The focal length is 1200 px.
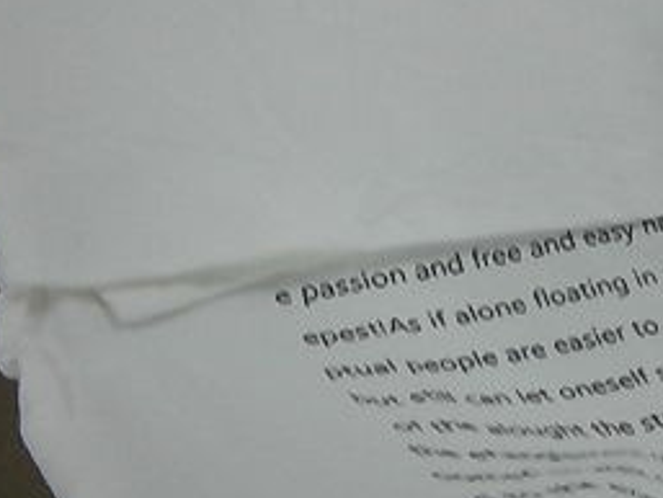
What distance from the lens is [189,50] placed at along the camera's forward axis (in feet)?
1.600

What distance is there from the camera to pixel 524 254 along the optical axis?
19.39 inches

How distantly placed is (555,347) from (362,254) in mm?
88

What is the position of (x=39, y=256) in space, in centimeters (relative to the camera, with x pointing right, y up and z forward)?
(-10.5, -0.3, 45.9)

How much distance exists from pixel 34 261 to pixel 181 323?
5.7 centimetres

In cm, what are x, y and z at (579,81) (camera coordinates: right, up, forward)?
(10.8, 7.4, 51.9)

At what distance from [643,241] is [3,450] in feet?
0.876

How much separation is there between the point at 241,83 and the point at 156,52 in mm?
34

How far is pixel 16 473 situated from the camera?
1.462 ft

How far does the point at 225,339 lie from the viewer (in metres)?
0.466

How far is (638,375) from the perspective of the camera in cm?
48.7

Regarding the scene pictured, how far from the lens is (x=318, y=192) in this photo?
48.2cm

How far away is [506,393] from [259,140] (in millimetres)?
140

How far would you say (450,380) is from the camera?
0.472 m

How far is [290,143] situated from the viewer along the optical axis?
1.596 feet

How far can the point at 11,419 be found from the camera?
0.449 m

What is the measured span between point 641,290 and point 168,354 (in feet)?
0.644

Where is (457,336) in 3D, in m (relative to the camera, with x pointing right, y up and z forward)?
(0.050, -0.035, 0.478)
